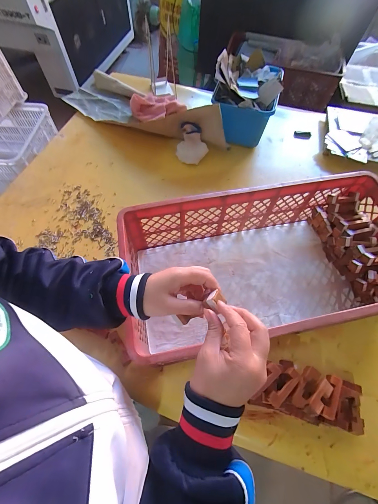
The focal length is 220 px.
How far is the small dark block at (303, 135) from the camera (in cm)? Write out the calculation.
Edge pixels: (293, 134), (311, 136)
Real size ≈ 7.4 cm
Size in pixels = √((311 − 293)² + (136 − 134)²) = 18 px
Distance = focal length × real size / size in pixels = 220 × 7.4 / 18 = 90.4 cm
